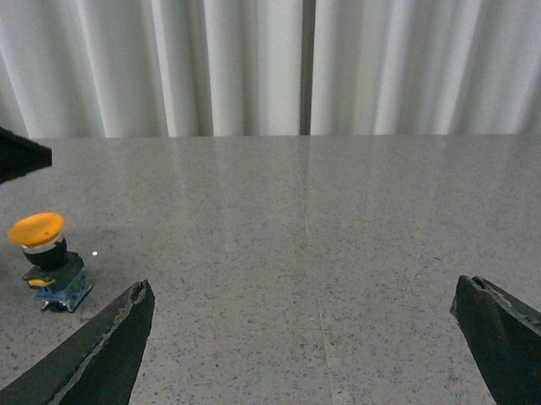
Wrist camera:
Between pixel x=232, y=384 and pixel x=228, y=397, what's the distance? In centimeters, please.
I get 0.9 centimeters.
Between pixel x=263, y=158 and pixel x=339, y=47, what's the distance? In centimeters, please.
I get 22.9 centimeters.
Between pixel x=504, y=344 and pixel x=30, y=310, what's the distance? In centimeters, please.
I get 34.6 centimeters.
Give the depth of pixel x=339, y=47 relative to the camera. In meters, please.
0.626 meters from the camera.
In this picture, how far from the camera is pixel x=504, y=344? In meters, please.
That's 0.083 meters.
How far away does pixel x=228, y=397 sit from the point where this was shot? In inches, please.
Close to 9.6 inches.
